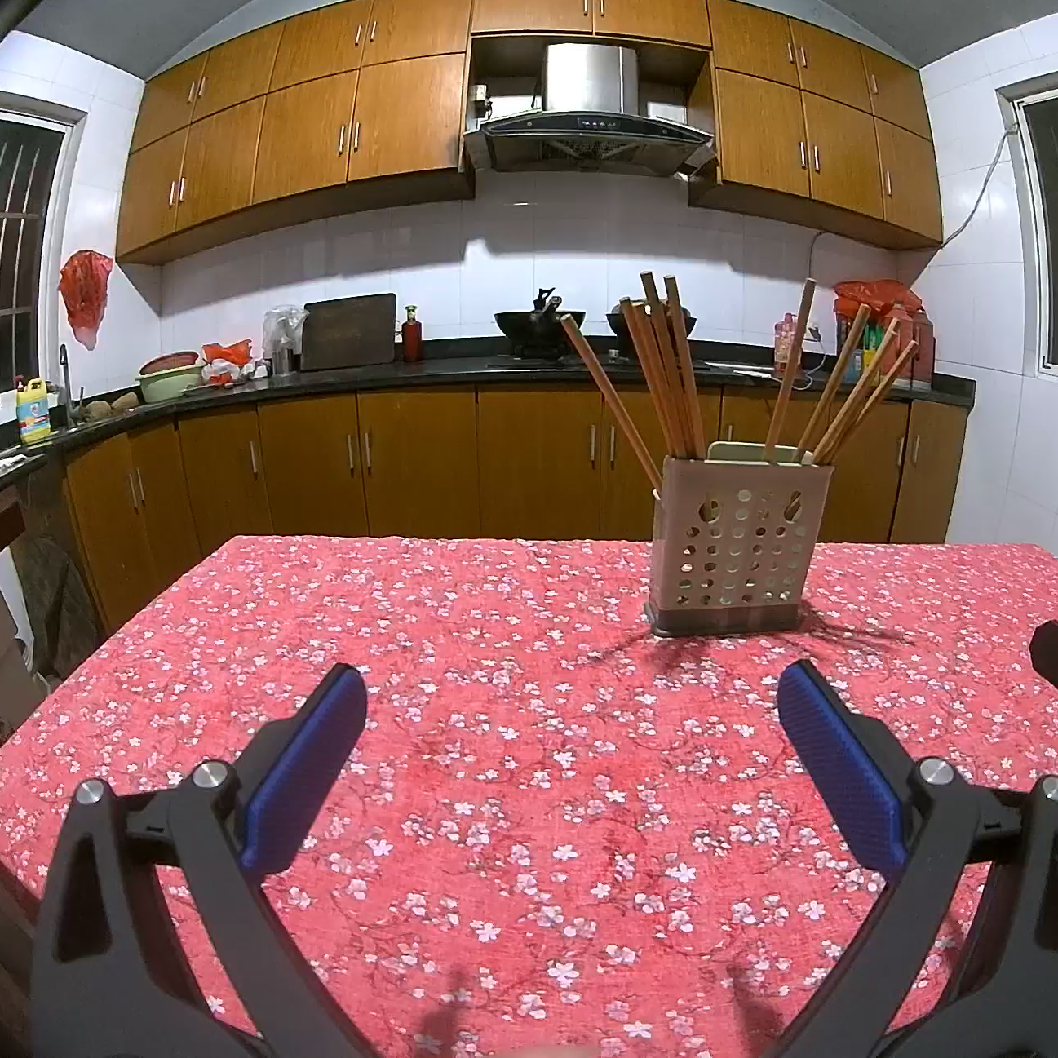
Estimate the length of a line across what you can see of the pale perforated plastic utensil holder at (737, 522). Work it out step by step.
Actual span ≈ 15.4 cm
Opposite edges: (730, 633), (748, 444)
Span in the image = √((748 − 730)² + (633 − 444)²) = 190 px
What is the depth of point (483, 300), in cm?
182.4
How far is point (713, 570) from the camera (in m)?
0.367
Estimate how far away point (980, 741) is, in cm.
23.6
